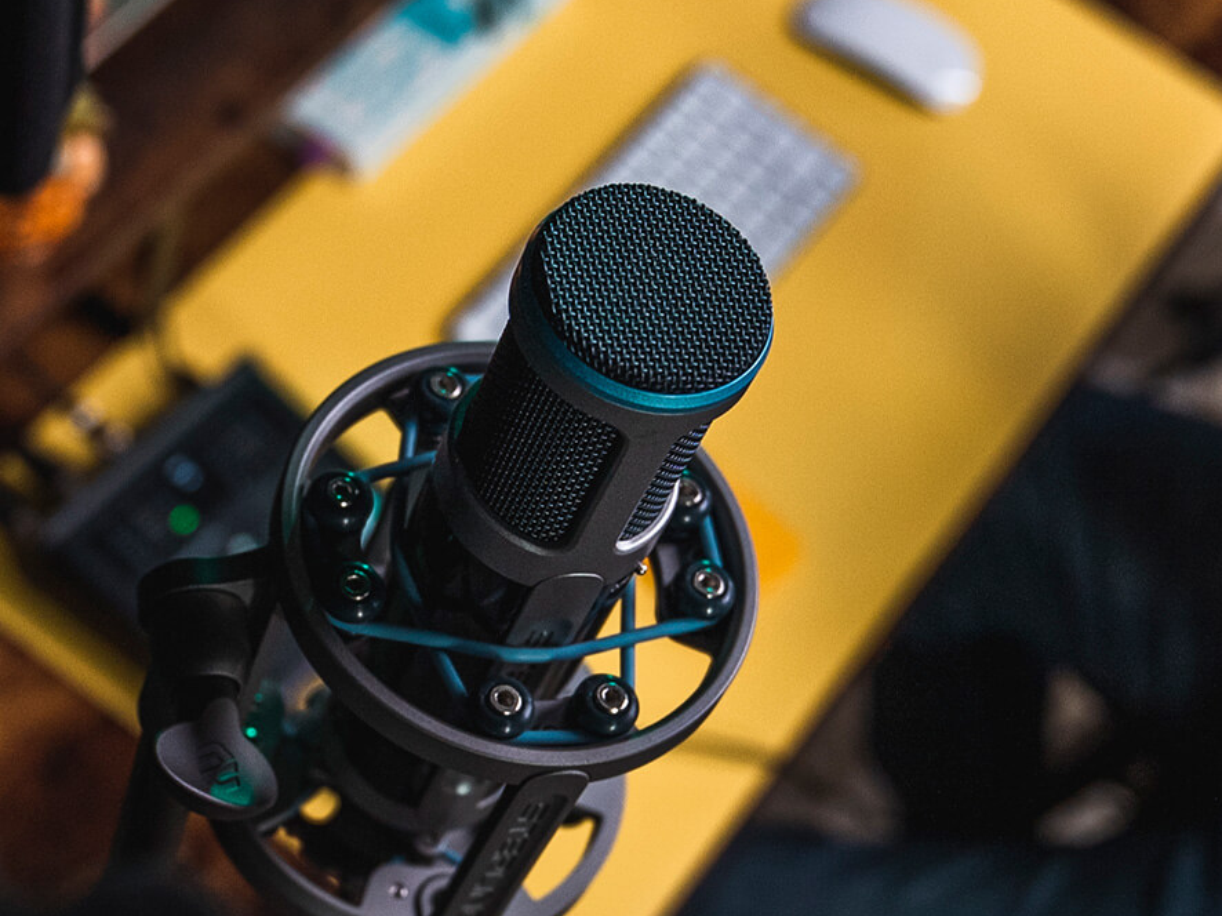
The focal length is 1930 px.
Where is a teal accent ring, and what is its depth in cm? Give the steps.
Location: (635, 395)
Opposite edges: (524, 355), (739, 392)
Span in pixels = √((739 − 524)² + (392 − 355)²) = 218 px
Physical span ≈ 4.8 cm
Distance from the camera = focal length × physical span / span in pixels = 1930 × 4.8 / 218 = 42.5 cm
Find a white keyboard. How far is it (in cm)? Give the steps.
Location: (712, 171)
Opposite edges: (450, 320), (818, 135)
Span in pixels = √((818 − 450)² + (320 − 135)²) = 412 px
Physical span ≈ 21.1 cm
Distance from the camera = focal length × physical span / span in pixels = 1930 × 21.1 / 412 = 98.8 cm
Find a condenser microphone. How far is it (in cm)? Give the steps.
Location: (473, 595)
Opposite edges: (268, 893), (726, 224)
Span in pixels = √((726 − 268)² + (893 − 224)²) = 811 px
Physical span ≈ 19.0 cm
Distance from the camera = focal length × physical span / span in pixels = 1930 × 19.0 / 811 = 45.2 cm
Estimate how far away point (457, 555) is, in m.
0.454
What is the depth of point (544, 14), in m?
1.026
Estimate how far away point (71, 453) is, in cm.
87.5
